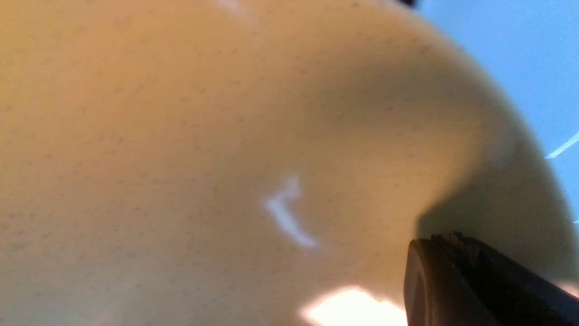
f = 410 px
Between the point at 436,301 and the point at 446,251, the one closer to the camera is the point at 436,301.
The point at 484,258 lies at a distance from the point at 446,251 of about 0.010 m.
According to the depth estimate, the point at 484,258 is 0.100 m from the camera.
